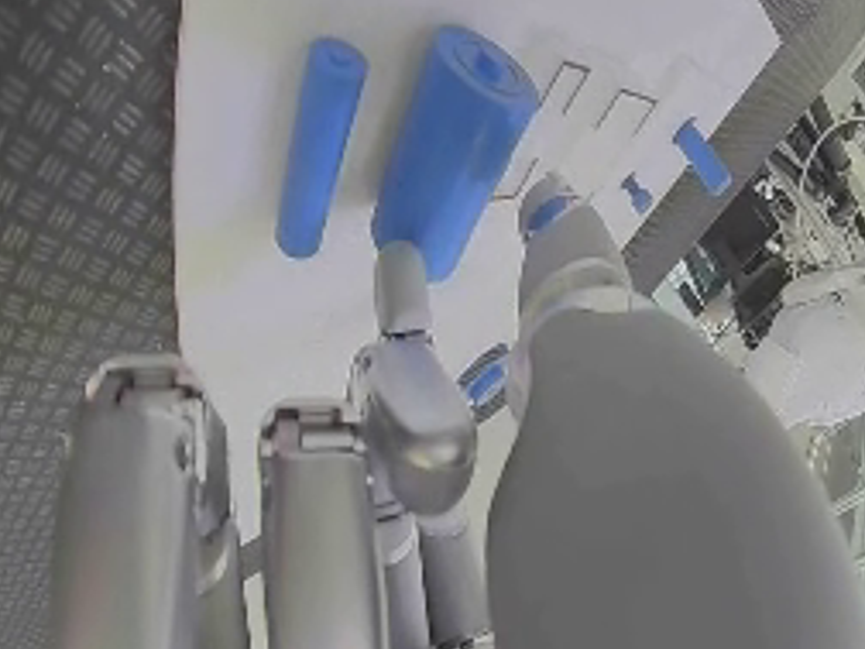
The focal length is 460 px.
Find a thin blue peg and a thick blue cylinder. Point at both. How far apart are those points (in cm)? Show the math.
Thin blue peg: at (317, 142), depth ≈ 11.2 cm
Thick blue cylinder: at (454, 142), depth ≈ 12.1 cm
Difference across the image ≈ 3.6 cm
Depth difference = 12.1 - 11.2 = 0.9 cm
Straight-line distance = sqrt(difference across the image^2 + depth difference^2) = sqrt(3.6^2 + 0.9^2) = 3.7 cm
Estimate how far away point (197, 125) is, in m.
0.097
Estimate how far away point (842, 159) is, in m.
0.664
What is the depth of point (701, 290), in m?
2.020
